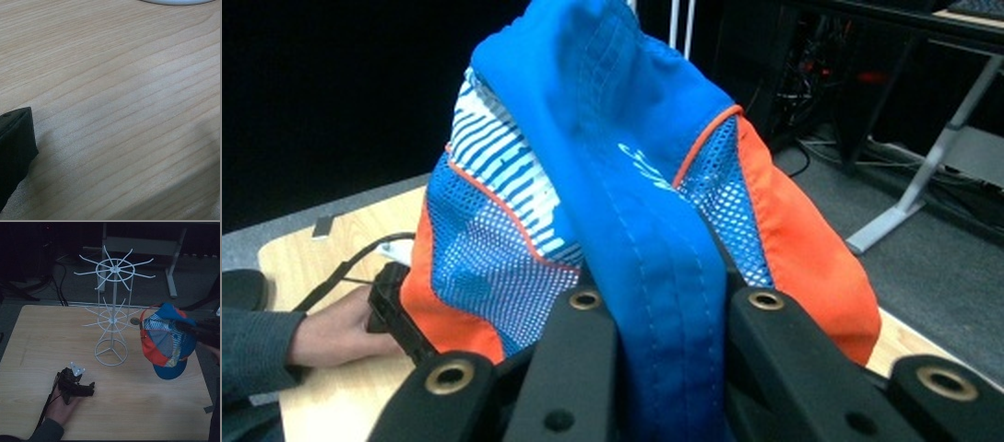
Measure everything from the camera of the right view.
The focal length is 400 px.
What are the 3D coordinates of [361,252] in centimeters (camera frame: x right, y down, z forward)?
(-25.6, 3.3, 40.6)

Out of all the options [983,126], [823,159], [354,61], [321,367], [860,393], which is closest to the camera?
[860,393]

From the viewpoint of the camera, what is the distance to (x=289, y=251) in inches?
22.34

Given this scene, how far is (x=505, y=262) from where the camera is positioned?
0.102 metres

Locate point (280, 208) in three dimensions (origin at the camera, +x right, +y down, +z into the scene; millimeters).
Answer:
(-1099, -38, 1315)

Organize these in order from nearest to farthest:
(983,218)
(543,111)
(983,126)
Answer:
(543,111), (983,126), (983,218)

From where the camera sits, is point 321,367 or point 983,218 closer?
point 321,367

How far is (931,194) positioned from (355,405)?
2.007m

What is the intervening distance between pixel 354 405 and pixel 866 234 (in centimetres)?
155.9

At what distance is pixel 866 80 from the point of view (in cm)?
156.8

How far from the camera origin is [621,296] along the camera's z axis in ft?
0.232

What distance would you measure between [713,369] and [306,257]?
663 mm

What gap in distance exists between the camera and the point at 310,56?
3.649ft

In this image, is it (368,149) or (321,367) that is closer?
(321,367)

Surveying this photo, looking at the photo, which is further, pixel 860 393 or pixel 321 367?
pixel 321 367

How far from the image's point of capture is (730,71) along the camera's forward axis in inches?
65.57

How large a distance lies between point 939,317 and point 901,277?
0.165 m

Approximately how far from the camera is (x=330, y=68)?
1156 mm

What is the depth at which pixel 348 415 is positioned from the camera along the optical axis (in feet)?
1.291

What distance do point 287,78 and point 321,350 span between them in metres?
1.084

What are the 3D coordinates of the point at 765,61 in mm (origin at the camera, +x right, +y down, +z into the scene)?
(586, -610, 1530)

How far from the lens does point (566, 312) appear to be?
0.234ft

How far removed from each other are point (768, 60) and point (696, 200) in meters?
1.619
